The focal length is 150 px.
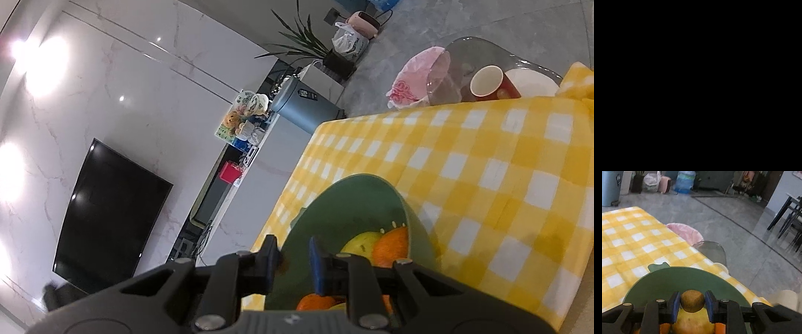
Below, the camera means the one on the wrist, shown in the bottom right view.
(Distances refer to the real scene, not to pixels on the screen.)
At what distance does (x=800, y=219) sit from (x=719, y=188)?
5.832ft

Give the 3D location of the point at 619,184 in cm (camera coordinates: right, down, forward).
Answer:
(-77.8, -66.2, 120.6)

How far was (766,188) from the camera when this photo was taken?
15.026 ft

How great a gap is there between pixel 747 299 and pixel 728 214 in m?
2.028

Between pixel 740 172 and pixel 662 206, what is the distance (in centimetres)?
319.0

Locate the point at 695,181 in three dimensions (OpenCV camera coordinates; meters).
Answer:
(-0.100, -1.199, 2.402)

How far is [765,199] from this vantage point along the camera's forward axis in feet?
15.235

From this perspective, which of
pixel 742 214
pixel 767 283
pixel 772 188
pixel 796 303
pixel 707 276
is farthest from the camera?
pixel 772 188

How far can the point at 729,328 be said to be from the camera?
0.221 ft

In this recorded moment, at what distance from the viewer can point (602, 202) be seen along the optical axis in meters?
1.204

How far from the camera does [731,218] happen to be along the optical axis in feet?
6.990

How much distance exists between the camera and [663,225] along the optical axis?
48.0 cm

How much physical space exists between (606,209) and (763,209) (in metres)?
3.833

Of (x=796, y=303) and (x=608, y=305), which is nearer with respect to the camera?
(x=608, y=305)

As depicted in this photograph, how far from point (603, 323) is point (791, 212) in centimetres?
317.2

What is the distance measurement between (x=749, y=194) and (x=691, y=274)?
4.788 metres

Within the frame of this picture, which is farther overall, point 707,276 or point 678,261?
point 678,261

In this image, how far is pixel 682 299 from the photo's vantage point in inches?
5.24

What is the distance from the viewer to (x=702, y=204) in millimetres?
2171

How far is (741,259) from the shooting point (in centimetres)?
133.6

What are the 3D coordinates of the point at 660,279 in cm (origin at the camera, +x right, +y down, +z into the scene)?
(-6.2, 4.0, 22.0)

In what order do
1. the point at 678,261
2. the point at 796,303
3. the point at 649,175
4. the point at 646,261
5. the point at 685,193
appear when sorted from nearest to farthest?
the point at 646,261, the point at 678,261, the point at 796,303, the point at 649,175, the point at 685,193

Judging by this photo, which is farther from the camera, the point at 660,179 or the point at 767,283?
the point at 660,179
